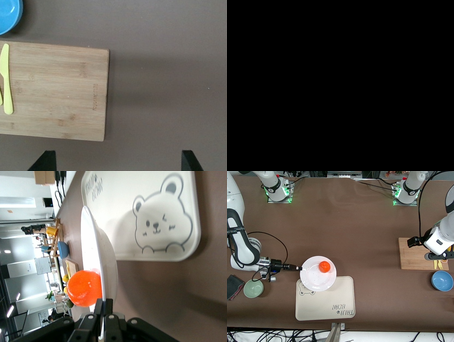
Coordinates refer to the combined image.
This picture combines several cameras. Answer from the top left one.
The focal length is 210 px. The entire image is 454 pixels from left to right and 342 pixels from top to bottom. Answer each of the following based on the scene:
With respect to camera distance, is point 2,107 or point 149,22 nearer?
point 149,22

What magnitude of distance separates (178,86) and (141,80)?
93mm

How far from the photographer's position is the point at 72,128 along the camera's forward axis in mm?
554

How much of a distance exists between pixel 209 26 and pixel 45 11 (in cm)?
37.8

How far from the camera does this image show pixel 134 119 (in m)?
0.549

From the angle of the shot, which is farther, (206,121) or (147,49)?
(206,121)

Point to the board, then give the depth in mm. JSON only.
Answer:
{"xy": [49, 89], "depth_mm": 526}

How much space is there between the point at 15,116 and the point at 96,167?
25.2 centimetres

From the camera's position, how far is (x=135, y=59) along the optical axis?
0.504m

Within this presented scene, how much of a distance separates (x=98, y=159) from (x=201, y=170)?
0.503 metres

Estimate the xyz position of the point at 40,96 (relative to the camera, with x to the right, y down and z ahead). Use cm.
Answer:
(-17.5, 2.6, 53.3)

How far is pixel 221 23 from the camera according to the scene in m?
0.465

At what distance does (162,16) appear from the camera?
0.470 m

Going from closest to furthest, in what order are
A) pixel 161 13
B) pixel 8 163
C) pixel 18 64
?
pixel 161 13
pixel 18 64
pixel 8 163

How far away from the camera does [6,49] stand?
50.2 centimetres

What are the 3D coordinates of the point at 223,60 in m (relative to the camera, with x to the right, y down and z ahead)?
(0.267, -0.061, 0.488)

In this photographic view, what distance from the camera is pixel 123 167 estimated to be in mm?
594

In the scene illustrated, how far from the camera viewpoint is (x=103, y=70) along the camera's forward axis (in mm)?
502
